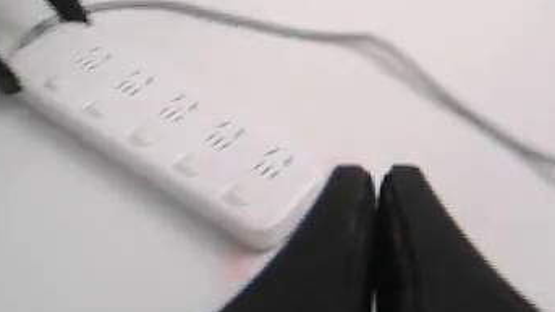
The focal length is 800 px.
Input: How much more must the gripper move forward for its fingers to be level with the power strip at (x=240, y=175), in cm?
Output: 35.7 cm
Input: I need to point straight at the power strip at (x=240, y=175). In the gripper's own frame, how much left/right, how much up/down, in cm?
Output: 8.0 cm to the left / 19.1 cm down
